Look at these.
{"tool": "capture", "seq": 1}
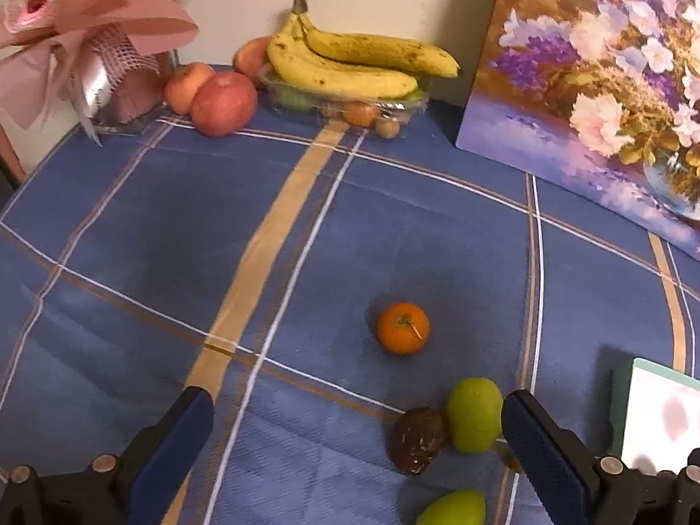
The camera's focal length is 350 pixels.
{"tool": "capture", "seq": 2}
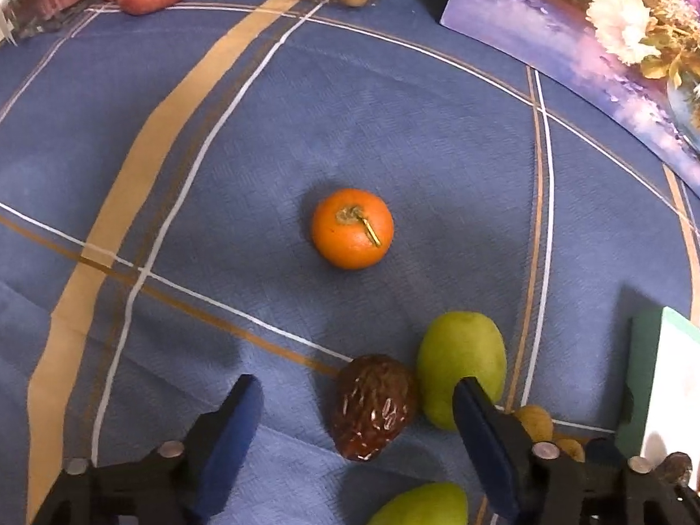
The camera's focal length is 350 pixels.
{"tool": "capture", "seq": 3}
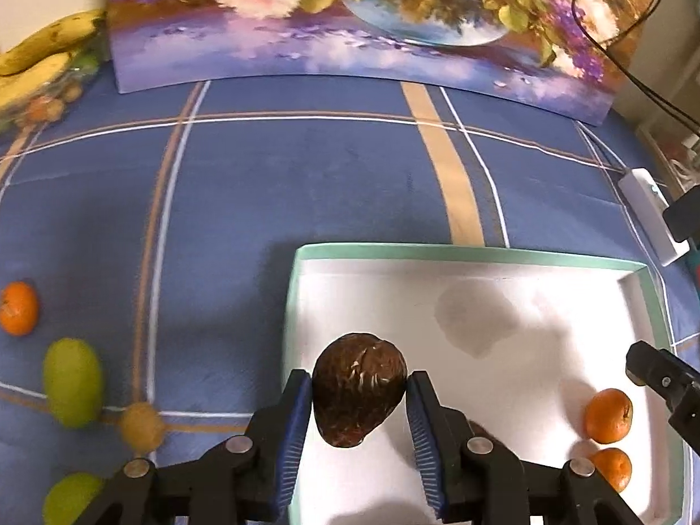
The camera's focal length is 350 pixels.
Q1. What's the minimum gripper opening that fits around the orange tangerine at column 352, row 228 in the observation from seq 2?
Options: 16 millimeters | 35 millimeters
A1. 35 millimeters

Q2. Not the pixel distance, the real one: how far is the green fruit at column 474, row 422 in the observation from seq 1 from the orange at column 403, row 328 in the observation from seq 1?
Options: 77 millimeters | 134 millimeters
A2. 77 millimeters

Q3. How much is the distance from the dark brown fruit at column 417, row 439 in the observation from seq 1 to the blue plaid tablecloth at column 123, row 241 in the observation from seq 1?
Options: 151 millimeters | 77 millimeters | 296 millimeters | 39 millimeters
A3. 296 millimeters

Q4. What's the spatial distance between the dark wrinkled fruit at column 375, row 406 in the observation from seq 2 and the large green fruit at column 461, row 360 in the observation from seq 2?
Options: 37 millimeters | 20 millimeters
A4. 37 millimeters

